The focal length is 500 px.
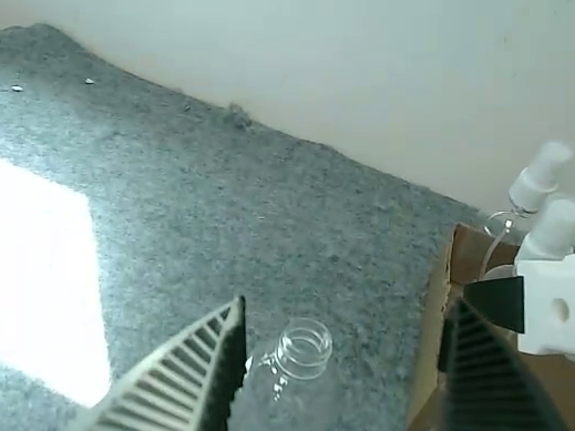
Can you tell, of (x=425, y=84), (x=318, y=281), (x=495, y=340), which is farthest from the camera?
(x=425, y=84)

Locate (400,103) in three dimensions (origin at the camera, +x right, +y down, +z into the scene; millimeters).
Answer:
(109, -108, 483)

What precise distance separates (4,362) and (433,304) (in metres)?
0.264

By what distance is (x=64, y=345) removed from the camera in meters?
0.288

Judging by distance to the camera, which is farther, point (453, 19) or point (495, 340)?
point (453, 19)

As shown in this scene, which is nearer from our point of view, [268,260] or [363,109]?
[268,260]

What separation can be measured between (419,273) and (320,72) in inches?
8.66

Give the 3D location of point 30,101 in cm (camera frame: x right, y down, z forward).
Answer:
(-24.0, -10.6, 47.6)

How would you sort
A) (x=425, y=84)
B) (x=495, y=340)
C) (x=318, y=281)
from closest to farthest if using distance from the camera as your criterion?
1. (x=495, y=340)
2. (x=318, y=281)
3. (x=425, y=84)

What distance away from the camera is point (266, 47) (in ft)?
1.639

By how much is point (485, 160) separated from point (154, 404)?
45.8 centimetres

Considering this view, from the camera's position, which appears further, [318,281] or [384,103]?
[384,103]

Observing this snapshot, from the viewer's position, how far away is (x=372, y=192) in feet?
1.597

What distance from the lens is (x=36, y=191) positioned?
38.4 centimetres

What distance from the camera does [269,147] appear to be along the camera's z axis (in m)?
0.508

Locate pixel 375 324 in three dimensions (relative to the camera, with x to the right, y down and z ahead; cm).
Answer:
(6.2, 7.7, 35.2)

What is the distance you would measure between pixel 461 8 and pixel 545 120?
12.4cm

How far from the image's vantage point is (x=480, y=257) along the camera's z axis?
1.250ft

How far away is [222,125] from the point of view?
1.711 ft

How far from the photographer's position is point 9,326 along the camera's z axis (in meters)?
0.290

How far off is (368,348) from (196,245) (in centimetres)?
14.6

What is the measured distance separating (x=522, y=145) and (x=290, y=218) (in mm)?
229

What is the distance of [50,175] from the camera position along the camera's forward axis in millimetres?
401
